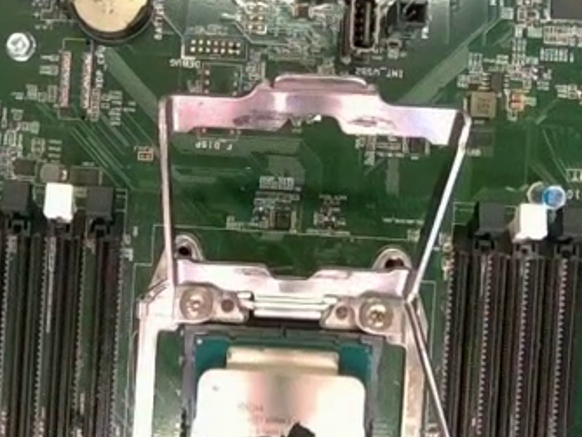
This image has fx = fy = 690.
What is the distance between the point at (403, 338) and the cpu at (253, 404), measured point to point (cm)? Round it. 4 cm
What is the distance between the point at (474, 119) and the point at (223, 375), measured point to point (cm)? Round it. 9 cm
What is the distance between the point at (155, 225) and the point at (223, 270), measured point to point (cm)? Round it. 2 cm
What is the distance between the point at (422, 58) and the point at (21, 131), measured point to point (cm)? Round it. 11 cm
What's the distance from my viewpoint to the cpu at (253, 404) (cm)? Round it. 18 cm
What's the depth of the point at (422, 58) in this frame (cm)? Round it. 19 cm
